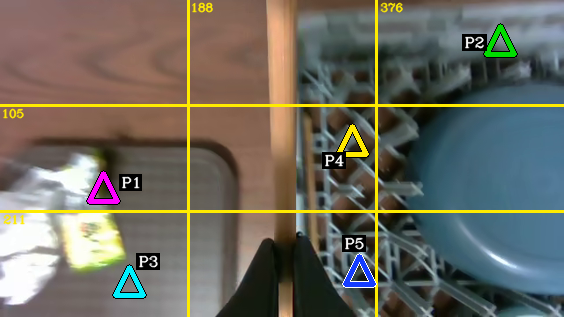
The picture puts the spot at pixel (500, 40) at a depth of 296 millimetres.
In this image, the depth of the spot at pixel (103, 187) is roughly 348 millimetres.
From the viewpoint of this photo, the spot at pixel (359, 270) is 320 millimetres away.
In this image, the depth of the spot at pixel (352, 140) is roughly 347 millimetres.
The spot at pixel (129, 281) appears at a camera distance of 342 millimetres.
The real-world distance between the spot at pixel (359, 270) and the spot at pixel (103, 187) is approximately 320 millimetres.
